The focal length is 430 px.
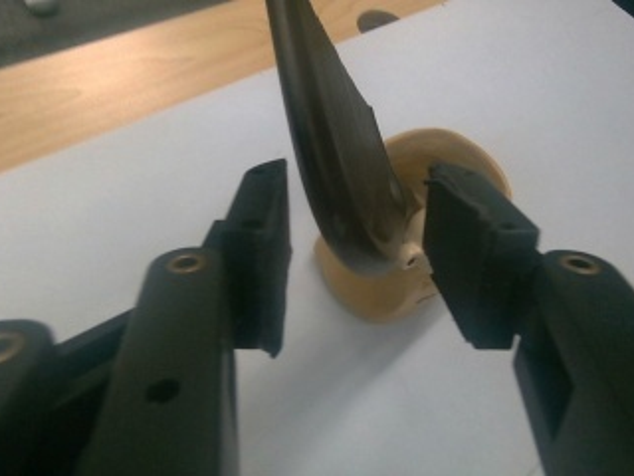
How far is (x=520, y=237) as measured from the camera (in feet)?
0.26

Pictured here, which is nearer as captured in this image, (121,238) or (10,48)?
(121,238)

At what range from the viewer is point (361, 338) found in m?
0.24

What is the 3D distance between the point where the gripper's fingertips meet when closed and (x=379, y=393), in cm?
14.7

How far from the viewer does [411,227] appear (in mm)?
161

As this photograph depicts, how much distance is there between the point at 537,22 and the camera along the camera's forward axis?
402mm

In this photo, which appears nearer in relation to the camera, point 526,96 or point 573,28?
point 526,96

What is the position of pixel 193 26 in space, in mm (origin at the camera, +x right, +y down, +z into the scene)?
(-100, -171, 350)

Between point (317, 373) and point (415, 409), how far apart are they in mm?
54

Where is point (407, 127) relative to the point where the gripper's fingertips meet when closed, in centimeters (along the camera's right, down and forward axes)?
(5.8, -7.6, 20.5)

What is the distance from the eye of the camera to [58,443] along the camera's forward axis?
64 mm

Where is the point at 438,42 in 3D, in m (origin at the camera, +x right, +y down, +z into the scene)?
(0.104, -0.167, 0.363)

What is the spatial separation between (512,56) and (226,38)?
0.25 metres

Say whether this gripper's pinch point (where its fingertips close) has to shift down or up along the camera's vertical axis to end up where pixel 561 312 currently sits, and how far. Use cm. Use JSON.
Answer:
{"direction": "down", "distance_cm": 1.7}

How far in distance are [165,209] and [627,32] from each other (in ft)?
1.55

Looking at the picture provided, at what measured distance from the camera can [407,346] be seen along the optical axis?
239mm

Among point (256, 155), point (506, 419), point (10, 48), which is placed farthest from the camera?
point (10, 48)

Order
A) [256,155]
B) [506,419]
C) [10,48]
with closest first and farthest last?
[506,419] < [256,155] < [10,48]

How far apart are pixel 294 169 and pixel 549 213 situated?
7.19 inches

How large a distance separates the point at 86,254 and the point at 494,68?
339 millimetres

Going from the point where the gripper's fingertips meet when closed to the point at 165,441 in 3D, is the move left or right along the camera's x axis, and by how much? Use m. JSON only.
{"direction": "left", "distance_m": 0.026}

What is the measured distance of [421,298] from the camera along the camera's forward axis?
0.21 m

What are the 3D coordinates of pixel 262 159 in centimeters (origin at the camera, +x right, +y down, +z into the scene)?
(-3.5, -5.1, 28.0)

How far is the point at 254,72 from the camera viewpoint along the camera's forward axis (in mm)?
339

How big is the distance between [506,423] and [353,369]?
0.09 metres

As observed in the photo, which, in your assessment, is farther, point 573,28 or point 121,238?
point 573,28

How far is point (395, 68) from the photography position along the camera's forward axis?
0.34 meters
